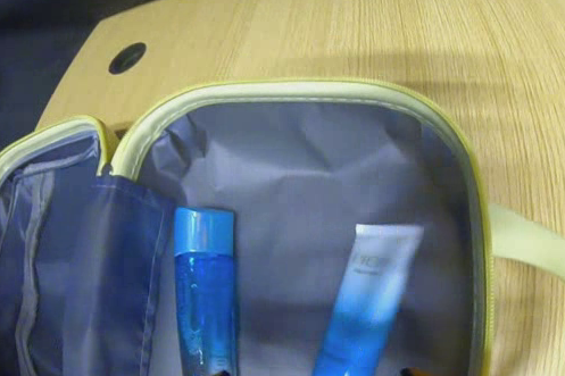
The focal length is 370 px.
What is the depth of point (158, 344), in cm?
21.8
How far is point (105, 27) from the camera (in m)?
0.419
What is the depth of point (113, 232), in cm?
20.2
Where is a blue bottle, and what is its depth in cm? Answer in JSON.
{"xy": [204, 292], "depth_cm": 21.5}
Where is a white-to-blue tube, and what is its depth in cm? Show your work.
Location: (363, 324)
Opposite edges: (332, 314), (390, 332)
Span in the image = sqrt((390 - 332)**2 + (332 - 314)**2) = 61 px
Physical span ~ 3.4 cm
Distance from the camera = focal length * physical span / span in the image = 370 * 3.4 / 61 = 20.6 cm
